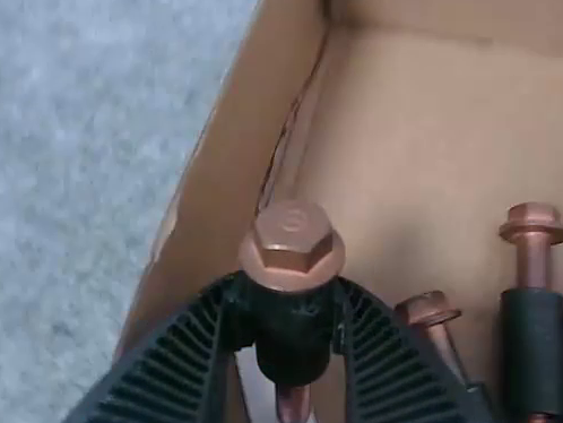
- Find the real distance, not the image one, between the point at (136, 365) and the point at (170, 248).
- 3.2 cm
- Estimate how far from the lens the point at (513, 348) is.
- 14.8 cm
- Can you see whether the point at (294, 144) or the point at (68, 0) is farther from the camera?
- the point at (68, 0)
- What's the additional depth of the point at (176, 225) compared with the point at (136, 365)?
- 2.7 cm
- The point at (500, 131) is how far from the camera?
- 19.4 cm
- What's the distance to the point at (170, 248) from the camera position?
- 12.2 cm
